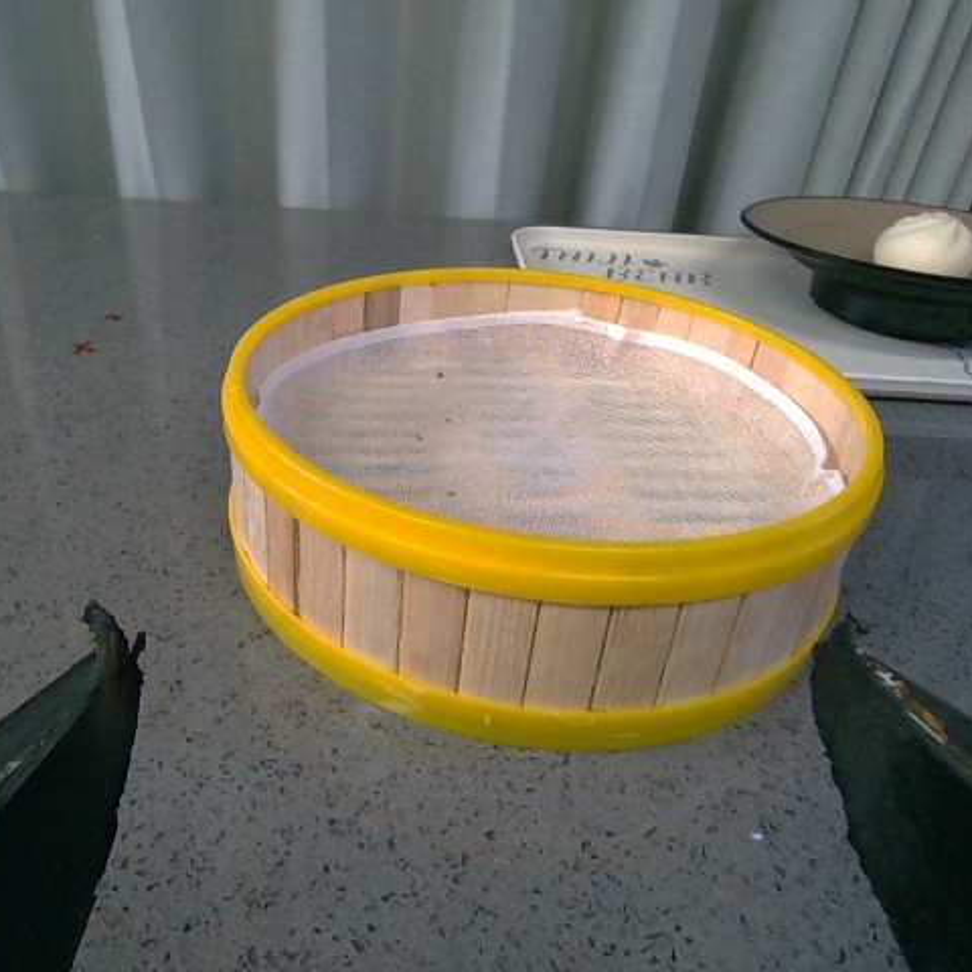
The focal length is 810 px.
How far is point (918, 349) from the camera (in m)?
0.507
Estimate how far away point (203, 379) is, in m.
0.414
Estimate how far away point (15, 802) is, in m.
0.071
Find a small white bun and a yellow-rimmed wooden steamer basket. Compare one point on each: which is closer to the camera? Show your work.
Small white bun: at (930, 241), depth ≈ 46.4 cm
Yellow-rimmed wooden steamer basket: at (480, 628), depth ≈ 20.4 cm
Comparison: 20.4 < 46.4
Answer: yellow-rimmed wooden steamer basket
